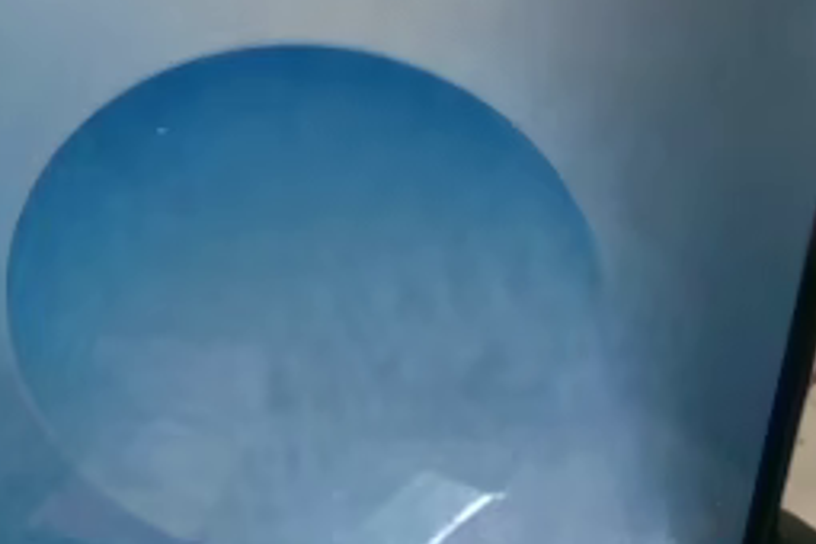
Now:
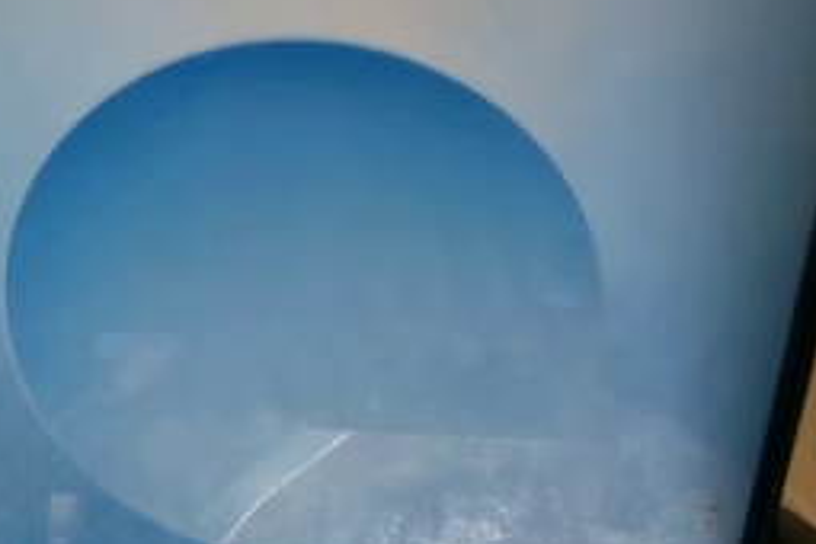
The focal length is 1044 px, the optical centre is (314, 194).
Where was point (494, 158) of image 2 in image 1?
moved
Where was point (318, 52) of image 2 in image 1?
moved
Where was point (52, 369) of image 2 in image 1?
moved
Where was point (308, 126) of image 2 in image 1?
moved
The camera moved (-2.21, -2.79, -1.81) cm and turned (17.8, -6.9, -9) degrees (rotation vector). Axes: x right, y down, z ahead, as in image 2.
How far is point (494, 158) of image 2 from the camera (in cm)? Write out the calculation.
Match in image 1: it moved, so can't triangulate
Estimated depth ≈ 7.2 cm
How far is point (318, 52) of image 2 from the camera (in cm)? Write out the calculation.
Match in image 1: it moved, so can't triangulate
Estimated depth ≈ 7.0 cm
